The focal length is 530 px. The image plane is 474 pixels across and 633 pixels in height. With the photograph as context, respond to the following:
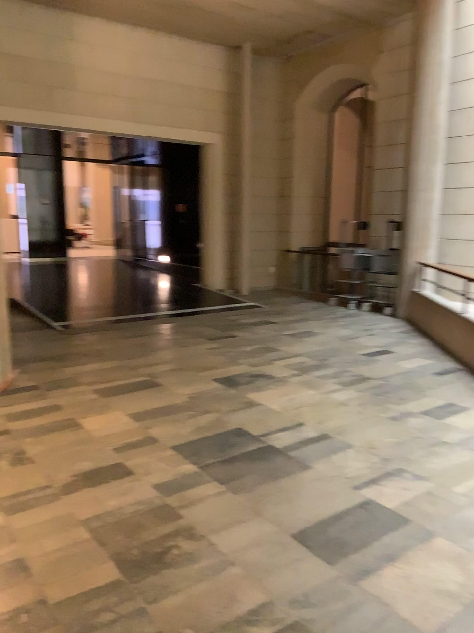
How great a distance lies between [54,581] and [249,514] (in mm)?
982

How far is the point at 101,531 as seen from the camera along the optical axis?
258 cm

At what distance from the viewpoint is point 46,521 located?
8.72ft

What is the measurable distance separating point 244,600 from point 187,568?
0.31 metres

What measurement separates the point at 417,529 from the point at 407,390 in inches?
86.3

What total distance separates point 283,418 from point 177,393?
41.0 inches

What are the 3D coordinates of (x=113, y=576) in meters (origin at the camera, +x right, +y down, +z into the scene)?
(-0.54, 1.12, 2.27)

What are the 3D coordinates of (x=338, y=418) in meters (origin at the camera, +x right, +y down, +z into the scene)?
(0.77, 0.80, 4.07)

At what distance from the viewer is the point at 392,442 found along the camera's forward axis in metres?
3.63

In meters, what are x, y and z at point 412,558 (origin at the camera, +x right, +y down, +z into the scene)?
(0.79, 1.11, 2.39)

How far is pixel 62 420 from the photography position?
3.95 meters

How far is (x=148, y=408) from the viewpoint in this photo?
425 centimetres

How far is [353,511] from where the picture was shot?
9.07ft

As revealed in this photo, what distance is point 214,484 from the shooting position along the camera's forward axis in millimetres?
3045

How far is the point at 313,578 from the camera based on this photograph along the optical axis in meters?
2.25

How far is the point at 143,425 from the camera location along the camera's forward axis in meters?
3.90

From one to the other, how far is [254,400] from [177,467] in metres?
1.32
